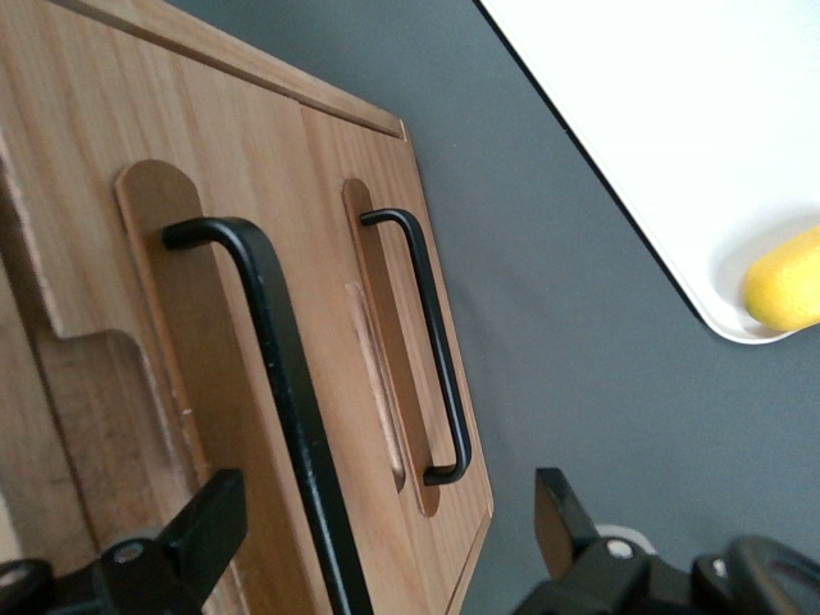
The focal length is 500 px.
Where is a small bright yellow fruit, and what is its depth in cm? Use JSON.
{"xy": [782, 285], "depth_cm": 29.5}
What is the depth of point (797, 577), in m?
0.089
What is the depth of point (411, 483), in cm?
29.2
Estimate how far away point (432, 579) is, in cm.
29.2
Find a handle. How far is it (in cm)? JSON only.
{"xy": [440, 474], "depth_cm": 30.1}
